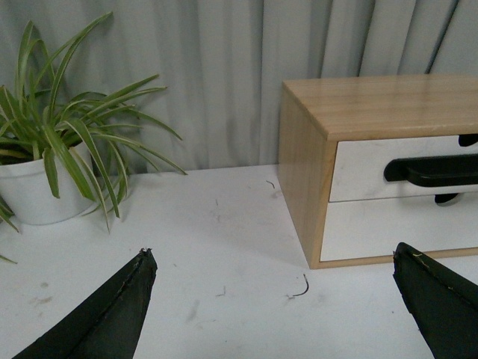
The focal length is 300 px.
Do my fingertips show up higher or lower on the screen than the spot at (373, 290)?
higher
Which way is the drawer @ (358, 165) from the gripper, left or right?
right
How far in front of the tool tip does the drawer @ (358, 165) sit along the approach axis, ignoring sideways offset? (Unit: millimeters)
222 millimeters
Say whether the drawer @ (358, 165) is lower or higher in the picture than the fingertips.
higher
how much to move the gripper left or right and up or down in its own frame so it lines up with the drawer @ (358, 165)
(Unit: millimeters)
127 millimeters to the right; 80 millimeters down
